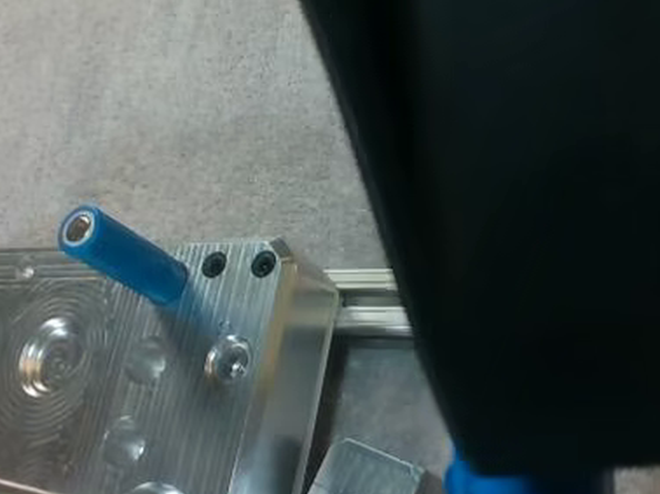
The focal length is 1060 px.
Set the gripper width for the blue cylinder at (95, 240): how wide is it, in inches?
About 0.7 inches across.
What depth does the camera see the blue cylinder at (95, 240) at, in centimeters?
About 35.5 centimeters.
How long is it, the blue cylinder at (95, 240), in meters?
It comes to about 0.049 meters.
